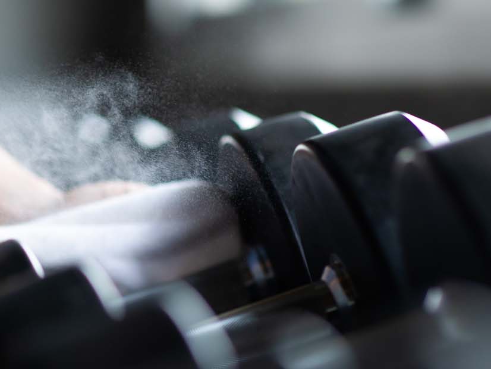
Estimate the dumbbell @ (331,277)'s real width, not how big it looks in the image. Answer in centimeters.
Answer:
14.4
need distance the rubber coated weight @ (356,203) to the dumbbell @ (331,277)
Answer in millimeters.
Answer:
73
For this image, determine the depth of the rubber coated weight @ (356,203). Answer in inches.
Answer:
28.5
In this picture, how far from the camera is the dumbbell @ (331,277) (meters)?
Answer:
0.776
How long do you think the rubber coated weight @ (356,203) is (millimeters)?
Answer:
123
